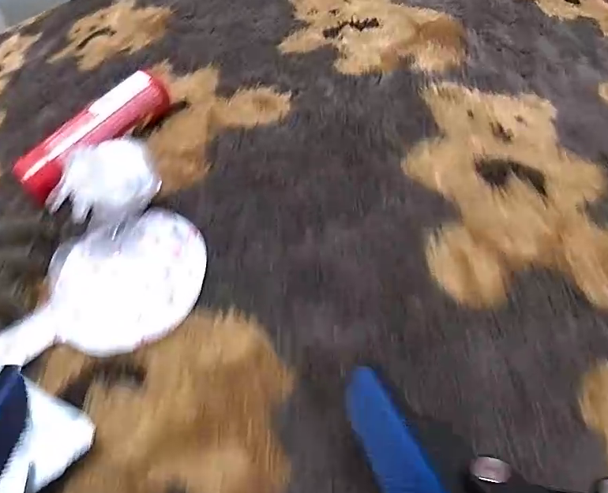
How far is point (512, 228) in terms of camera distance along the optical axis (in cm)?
17.9

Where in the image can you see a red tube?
(97, 134)

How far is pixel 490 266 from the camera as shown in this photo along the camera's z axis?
0.561 feet

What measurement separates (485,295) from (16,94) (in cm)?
35.7

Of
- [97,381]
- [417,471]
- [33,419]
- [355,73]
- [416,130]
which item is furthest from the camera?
[355,73]

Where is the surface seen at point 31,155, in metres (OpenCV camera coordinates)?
(-0.138, -0.048, 0.217)

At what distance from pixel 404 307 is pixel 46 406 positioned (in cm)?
12.9

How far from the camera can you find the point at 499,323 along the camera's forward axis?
157 mm

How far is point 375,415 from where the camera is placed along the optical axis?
4.19 inches

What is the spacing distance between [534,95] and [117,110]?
8.55 inches

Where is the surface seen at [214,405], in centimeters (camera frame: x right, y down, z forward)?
(-2.9, 5.3, 15.5)

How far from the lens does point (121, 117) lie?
233mm

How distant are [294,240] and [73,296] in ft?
0.32

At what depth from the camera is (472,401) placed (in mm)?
143

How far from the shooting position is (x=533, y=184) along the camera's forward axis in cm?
19.0

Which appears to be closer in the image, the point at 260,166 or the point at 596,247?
the point at 596,247

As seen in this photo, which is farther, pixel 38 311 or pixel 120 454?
pixel 38 311

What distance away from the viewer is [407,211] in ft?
0.63
